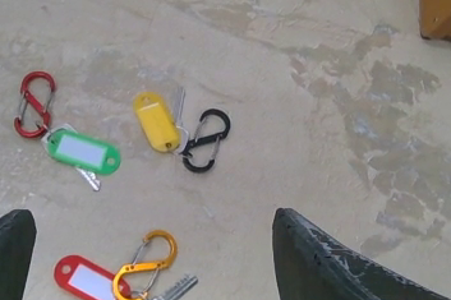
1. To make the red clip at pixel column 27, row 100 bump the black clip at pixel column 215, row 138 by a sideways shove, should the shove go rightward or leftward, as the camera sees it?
rightward
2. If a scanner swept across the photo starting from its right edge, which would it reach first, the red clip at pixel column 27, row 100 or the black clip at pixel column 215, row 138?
the black clip
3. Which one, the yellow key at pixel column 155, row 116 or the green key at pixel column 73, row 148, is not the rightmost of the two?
the green key
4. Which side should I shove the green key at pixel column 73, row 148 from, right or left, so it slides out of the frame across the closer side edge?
right
